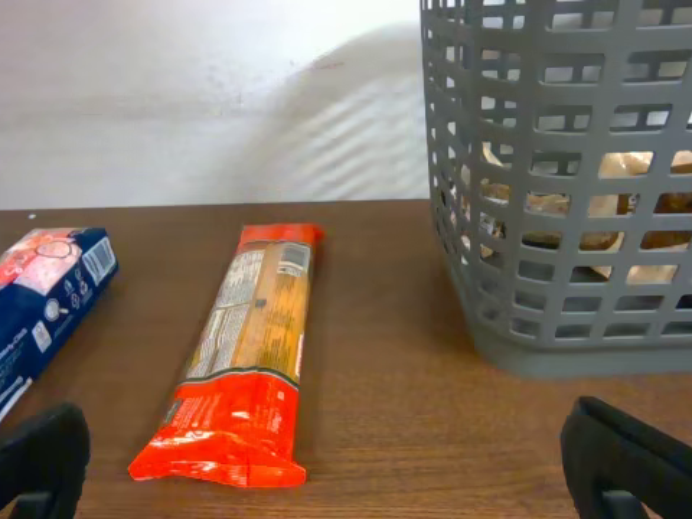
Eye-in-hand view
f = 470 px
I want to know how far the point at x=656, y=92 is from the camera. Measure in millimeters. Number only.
204
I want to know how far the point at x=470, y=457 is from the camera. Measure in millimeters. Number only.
283
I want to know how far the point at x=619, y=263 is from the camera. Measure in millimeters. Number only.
262
